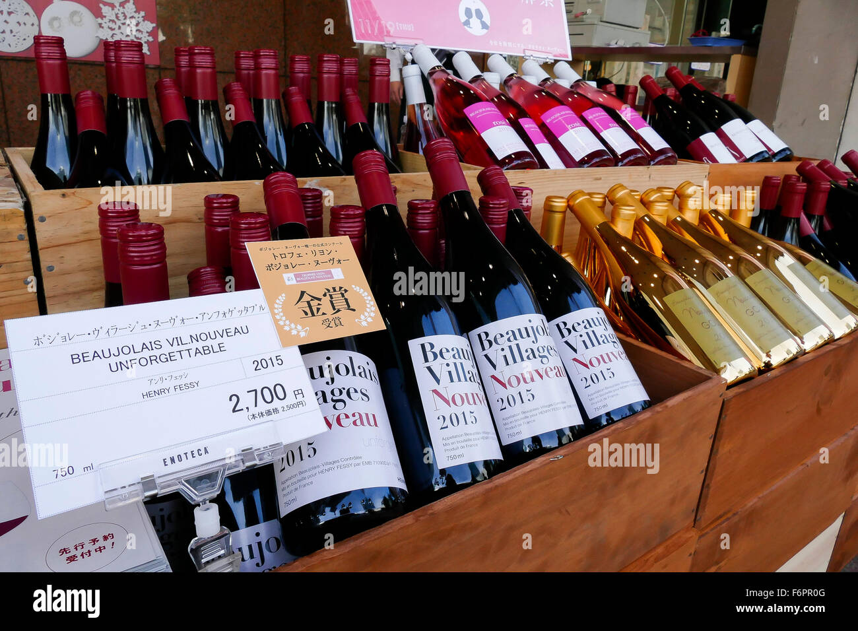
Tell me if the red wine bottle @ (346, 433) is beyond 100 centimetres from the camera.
no

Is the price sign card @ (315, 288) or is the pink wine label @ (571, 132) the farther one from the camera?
the pink wine label

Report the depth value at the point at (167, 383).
40.6 centimetres

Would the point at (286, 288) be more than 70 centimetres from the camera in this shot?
no

